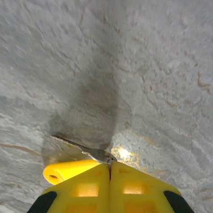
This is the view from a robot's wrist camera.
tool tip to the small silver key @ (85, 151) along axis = 1.9 cm
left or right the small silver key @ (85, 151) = left
